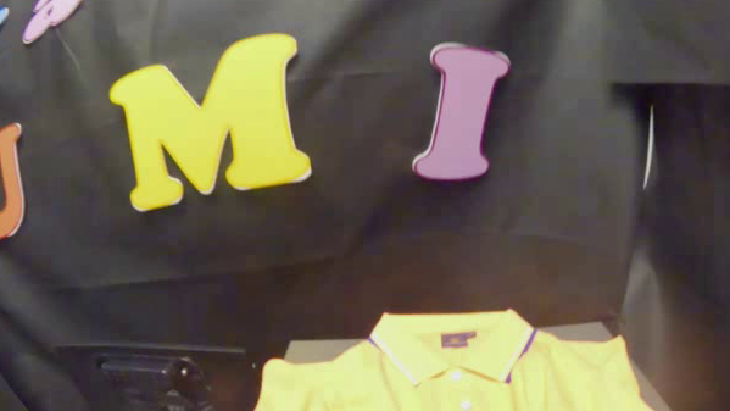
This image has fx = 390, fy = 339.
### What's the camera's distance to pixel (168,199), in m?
0.701 meters.

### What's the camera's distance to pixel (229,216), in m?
0.713 meters.

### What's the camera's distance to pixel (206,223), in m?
0.716 meters.

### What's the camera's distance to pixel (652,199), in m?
0.543 meters.

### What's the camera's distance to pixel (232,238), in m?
0.723 meters.

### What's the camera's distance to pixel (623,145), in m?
0.602 meters.

